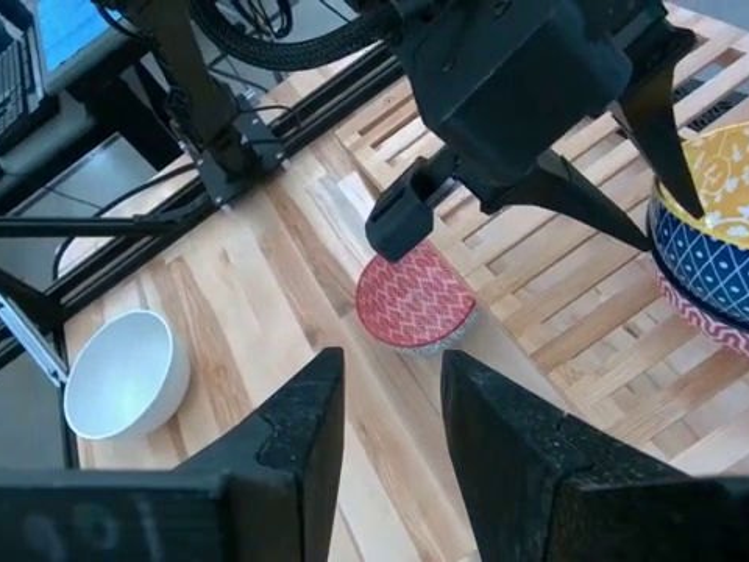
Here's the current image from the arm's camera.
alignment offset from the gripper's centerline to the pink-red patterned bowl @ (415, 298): right 0.06 m / down 0.13 m
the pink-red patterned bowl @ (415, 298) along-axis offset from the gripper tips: 0.36 m
